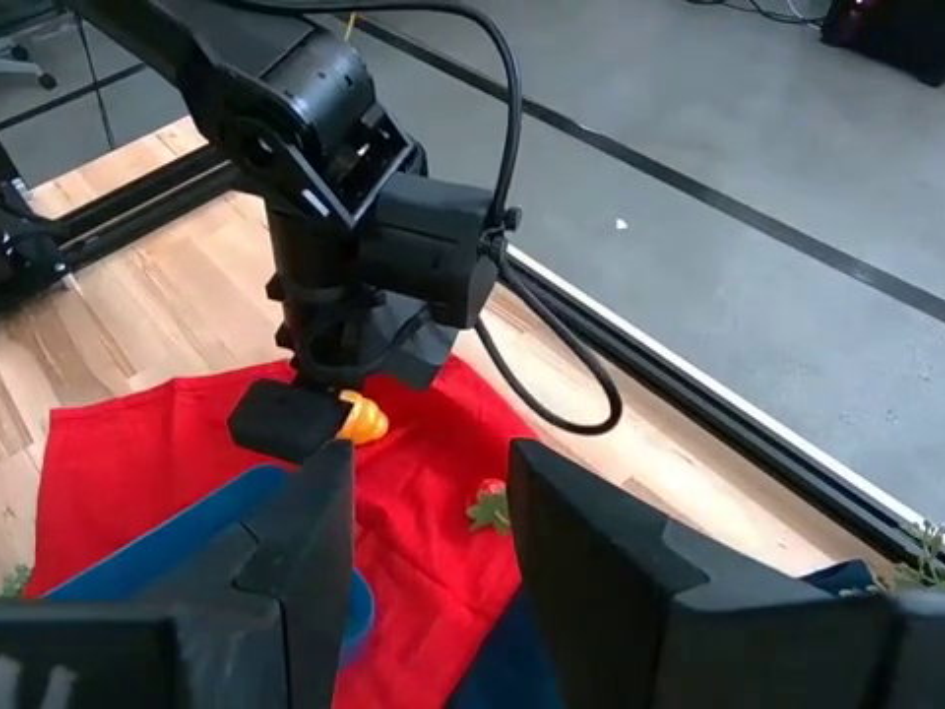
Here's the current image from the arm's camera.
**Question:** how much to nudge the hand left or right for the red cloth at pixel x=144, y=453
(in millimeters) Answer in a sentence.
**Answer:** The left-right offset of the red cloth at pixel x=144, y=453 with respect to the end effector is 198 millimeters left.

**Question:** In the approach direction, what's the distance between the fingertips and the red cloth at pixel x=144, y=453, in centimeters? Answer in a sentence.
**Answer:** The approach-axis offset between the TCP and the red cloth at pixel x=144, y=453 is 35.1 centimeters.

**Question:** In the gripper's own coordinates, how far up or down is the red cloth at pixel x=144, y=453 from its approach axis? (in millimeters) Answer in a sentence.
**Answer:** For the arm to point straight at the red cloth at pixel x=144, y=453, its up/down shift in the gripper frame is 195 millimeters down.

